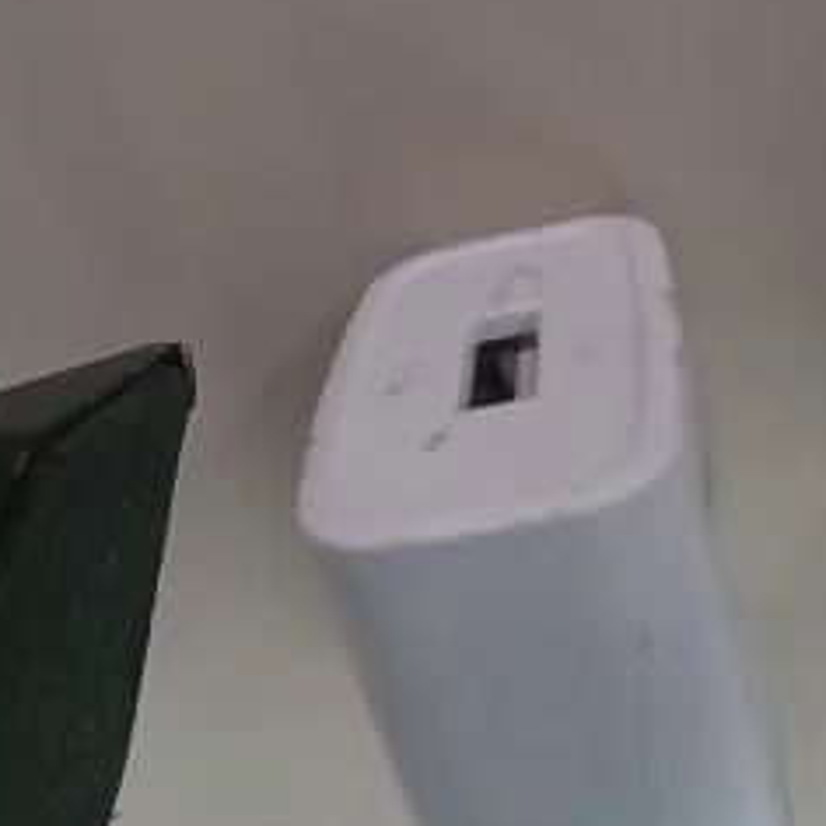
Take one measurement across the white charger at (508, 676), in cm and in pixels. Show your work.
Actual size ≈ 2.3 cm
Edge pixels: (368, 707), (737, 626)
Size in pixels = √((737 - 368)² + (707 - 626)²) = 378 px
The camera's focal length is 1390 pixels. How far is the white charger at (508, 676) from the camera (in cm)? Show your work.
Depth = focal length · actual size / size in pixels = 1390 · 2.3 / 378 = 8.5 cm
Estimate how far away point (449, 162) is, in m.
0.100
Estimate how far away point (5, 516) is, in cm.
7.1
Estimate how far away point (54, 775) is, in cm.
7.5
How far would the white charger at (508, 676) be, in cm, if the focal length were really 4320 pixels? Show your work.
Depth = focal length · actual size / size in pixels = 4320 · 2.3 / 378 = 26.3 cm
